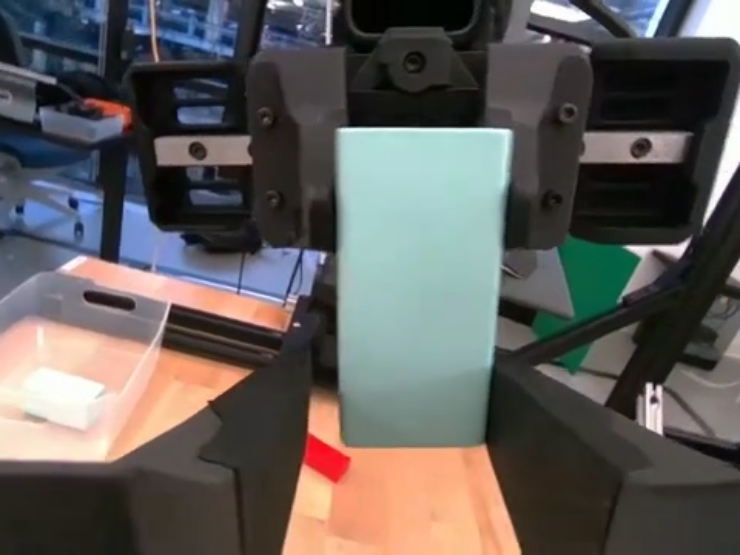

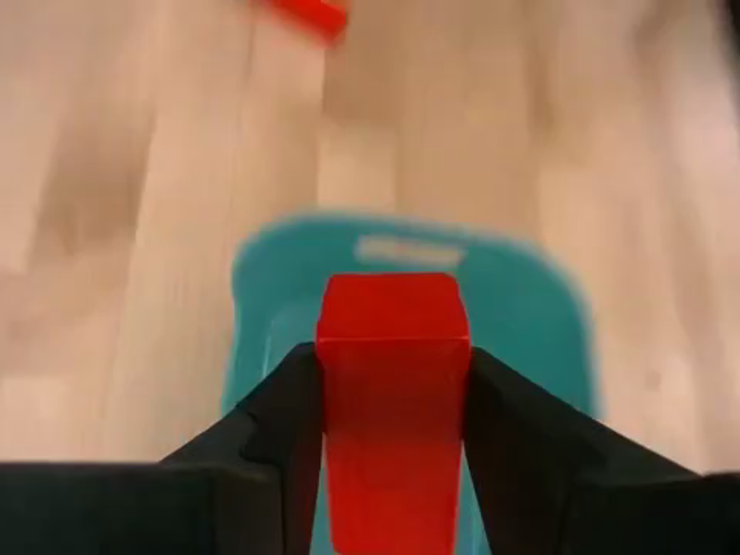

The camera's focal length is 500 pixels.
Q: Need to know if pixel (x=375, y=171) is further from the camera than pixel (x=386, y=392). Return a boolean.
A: True
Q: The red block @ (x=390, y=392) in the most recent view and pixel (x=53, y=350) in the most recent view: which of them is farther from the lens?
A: It would be pixel (x=53, y=350) in the most recent view.
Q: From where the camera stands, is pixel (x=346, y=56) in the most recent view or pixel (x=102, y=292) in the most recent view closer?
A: Pixel (x=102, y=292) in the most recent view sits closer.
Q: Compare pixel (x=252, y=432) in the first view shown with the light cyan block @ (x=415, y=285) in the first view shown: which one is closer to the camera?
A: Pretty sure it's pixel (x=252, y=432) in the first view shown.
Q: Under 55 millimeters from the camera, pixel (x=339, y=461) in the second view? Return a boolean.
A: False
